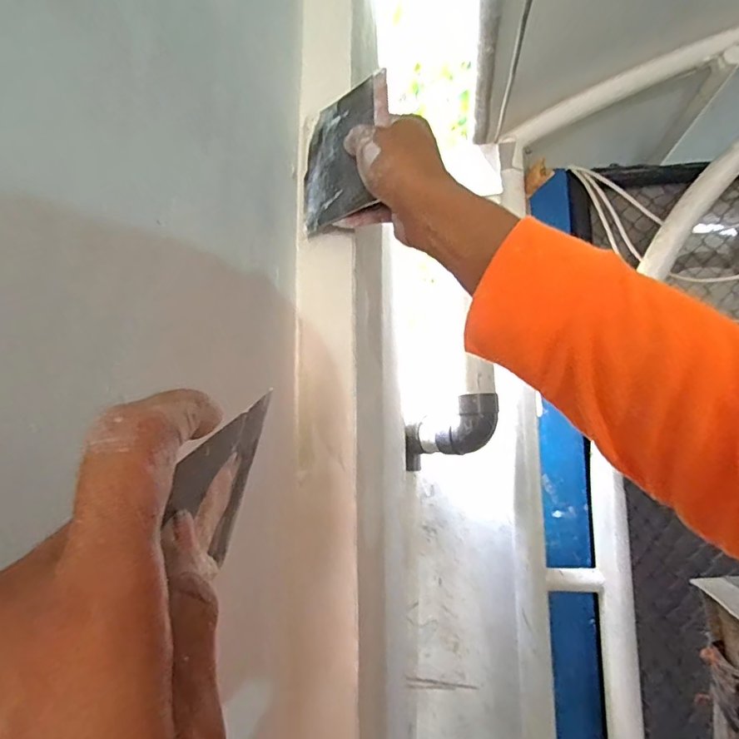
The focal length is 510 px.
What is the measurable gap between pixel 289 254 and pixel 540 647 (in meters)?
1.387

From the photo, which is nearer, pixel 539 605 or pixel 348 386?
pixel 348 386

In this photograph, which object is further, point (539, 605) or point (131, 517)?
point (539, 605)

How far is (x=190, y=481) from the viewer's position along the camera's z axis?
0.570 ft

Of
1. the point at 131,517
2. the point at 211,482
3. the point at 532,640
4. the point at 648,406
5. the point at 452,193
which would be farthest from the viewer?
the point at 532,640

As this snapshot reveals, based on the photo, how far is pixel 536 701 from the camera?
4.577 ft

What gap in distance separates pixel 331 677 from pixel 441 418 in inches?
40.96

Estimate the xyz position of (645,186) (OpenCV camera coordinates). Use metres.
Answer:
(0.897, -0.594, 1.668)

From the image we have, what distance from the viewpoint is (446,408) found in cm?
141.9

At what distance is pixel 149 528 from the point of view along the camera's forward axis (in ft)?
0.382

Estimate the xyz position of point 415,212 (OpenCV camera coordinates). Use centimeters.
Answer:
(3.2, -10.8, 35.4)

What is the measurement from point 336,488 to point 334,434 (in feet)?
0.155

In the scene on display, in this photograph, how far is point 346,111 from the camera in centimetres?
45.8

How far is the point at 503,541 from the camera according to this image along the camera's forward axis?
1.595m

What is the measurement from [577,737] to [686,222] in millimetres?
1489

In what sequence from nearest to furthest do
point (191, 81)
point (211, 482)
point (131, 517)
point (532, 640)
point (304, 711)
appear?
point (131, 517), point (211, 482), point (191, 81), point (304, 711), point (532, 640)

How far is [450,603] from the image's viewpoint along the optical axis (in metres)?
1.615

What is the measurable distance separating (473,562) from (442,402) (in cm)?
56.5

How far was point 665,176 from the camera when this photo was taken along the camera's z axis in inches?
66.62

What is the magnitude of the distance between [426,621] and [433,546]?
0.233 m

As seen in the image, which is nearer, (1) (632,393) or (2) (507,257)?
(1) (632,393)

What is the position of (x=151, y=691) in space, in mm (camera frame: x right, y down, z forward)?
(-45, 66, 105)

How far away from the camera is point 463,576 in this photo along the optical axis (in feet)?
5.302
